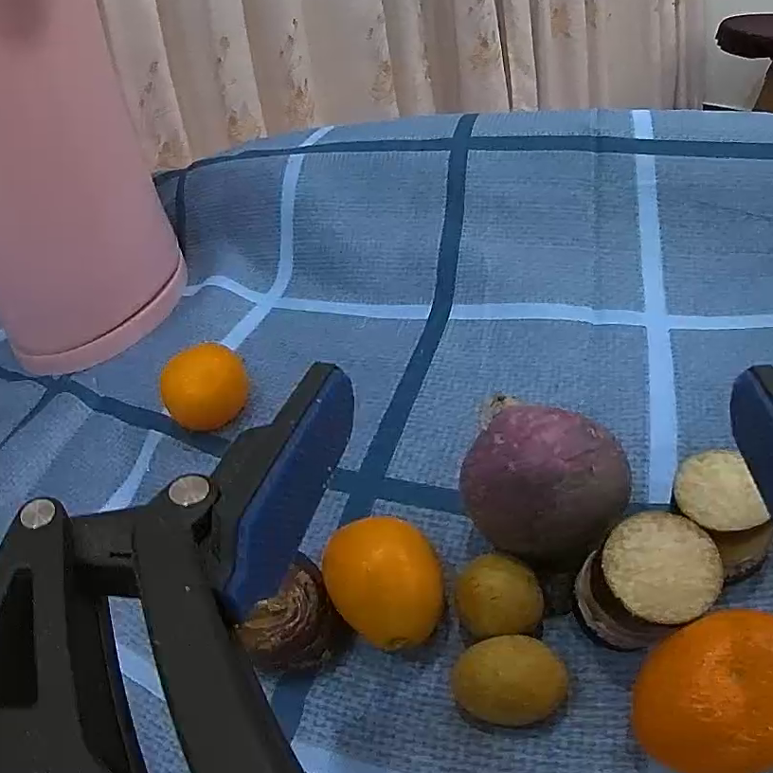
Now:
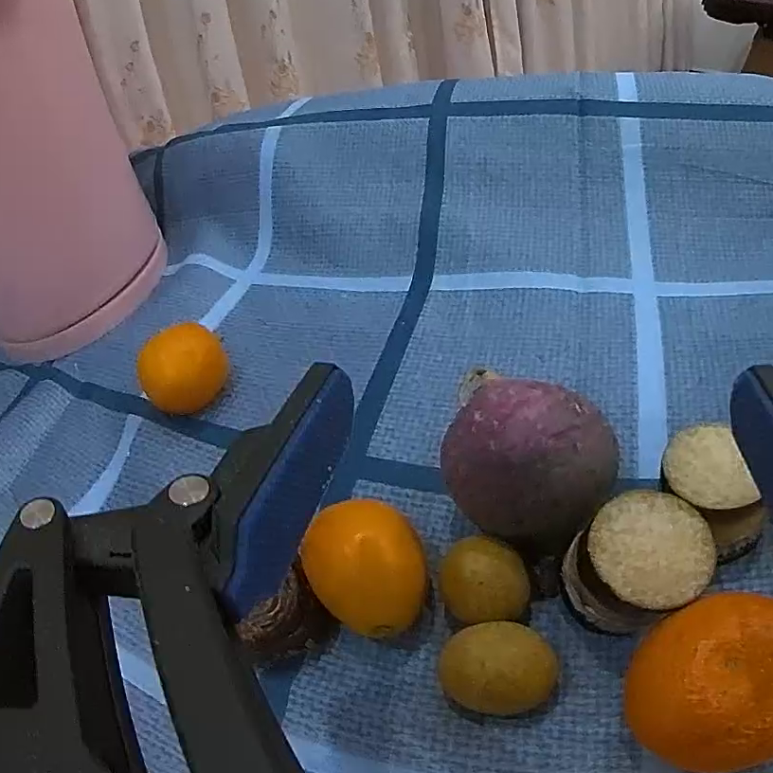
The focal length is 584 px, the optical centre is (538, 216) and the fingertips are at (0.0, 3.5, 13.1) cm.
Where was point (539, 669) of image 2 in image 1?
[549, 680]
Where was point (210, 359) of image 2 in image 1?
[232, 378]
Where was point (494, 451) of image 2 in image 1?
[513, 472]
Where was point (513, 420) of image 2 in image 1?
[532, 442]
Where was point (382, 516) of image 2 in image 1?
[400, 533]
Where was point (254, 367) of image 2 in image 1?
[273, 387]
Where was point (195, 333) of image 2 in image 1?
[218, 353]
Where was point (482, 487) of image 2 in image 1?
[499, 507]
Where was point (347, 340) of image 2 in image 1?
[365, 366]
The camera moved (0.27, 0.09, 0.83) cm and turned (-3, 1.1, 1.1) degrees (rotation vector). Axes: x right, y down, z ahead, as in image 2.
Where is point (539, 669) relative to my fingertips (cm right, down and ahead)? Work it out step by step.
In image 1: (549, 680)
Lens distortion: too large to triangulate
Depth by eye ≈ 10.7 cm
Right of the camera ≈ 0.0 cm
Down from the camera ≈ 10.7 cm
Offset = (right, down, depth) - fingertips = (0.0, 10.7, 10.7) - (0.0, 3.5, 13.1) = (0.0, 7.2, -2.4) cm
If I closed now, would that point be between the fingertips? no
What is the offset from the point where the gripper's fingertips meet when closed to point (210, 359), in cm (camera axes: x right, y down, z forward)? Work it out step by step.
In image 1: (232, 378)
Lens distortion: too large to triangulate
Depth by eye ≈ 20.4 cm
Right of the camera ≈ -13.3 cm
Down from the camera ≈ 5.8 cm
Offset = (right, down, depth) - fingertips = (-13.3, 5.8, 20.4) - (0.0, 3.5, 13.1) = (-13.3, 2.3, 7.3) cm
If I closed now, would that point be between the fingertips? no
